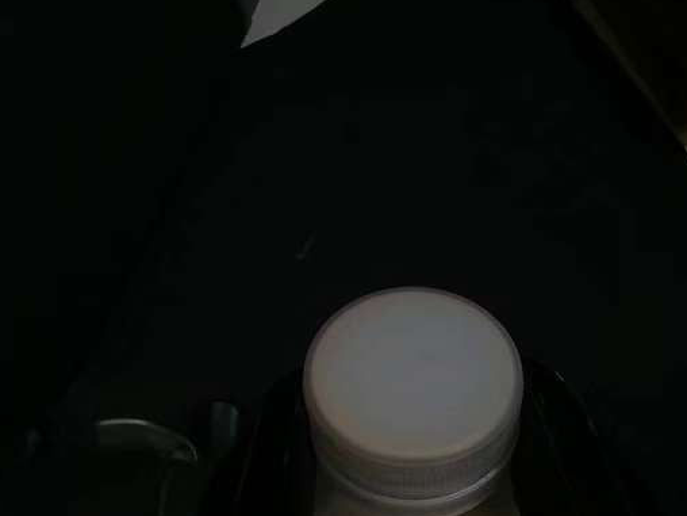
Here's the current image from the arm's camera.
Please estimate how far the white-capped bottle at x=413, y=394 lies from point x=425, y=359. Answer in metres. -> 0.007 metres.
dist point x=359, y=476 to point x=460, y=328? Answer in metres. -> 0.028 metres.
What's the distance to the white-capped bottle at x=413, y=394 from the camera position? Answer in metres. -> 0.080 metres.
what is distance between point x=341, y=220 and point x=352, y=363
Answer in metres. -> 0.565 metres.
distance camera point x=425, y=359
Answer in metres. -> 0.085 metres.
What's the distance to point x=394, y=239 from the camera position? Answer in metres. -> 0.648 metres.
